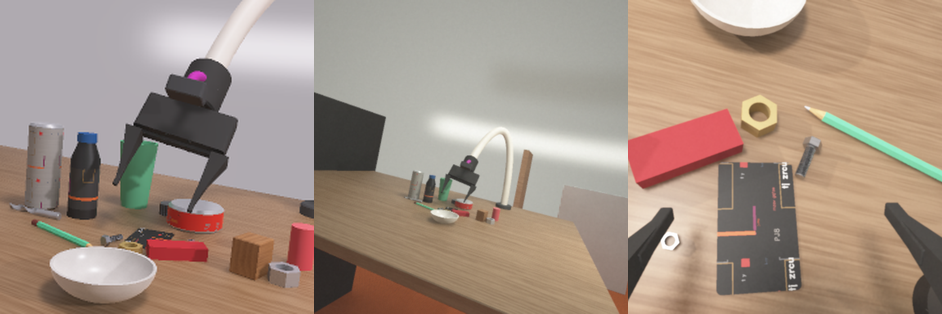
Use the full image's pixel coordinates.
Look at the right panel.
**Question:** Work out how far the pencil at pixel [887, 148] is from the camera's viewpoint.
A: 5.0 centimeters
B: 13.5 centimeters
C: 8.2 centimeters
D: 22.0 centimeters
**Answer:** D: 22.0 centimeters

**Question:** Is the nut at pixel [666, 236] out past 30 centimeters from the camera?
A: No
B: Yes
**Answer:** A: No

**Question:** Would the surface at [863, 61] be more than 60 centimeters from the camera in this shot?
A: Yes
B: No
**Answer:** B: No

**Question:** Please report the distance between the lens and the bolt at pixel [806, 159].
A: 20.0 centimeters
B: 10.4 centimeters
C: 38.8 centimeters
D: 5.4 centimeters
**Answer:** A: 20.0 centimeters

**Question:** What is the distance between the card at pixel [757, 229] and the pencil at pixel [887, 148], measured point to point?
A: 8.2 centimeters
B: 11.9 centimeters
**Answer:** B: 11.9 centimeters

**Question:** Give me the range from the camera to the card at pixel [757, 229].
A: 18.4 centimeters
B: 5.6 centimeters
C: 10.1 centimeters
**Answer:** A: 18.4 centimeters

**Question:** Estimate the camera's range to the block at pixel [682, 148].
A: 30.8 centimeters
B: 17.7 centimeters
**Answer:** B: 17.7 centimeters

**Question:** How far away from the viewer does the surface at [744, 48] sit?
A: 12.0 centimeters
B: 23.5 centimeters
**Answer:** B: 23.5 centimeters

